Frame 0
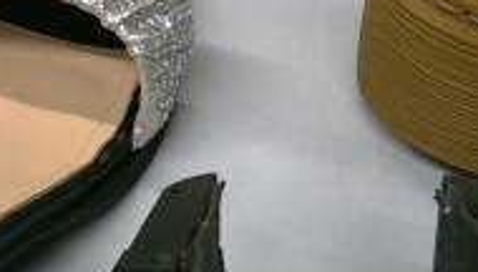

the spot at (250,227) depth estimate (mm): 151
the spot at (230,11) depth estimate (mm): 214
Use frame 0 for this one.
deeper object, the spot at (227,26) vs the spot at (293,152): spot at (227,26)
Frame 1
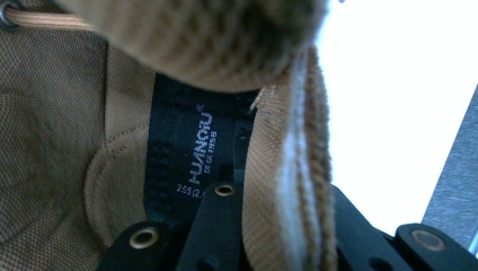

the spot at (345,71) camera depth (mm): 170
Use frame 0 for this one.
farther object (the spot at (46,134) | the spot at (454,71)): spot at (46,134)
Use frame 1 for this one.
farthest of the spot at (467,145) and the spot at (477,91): spot at (467,145)
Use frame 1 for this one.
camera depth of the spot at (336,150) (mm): 183
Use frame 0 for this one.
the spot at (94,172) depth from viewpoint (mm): 150
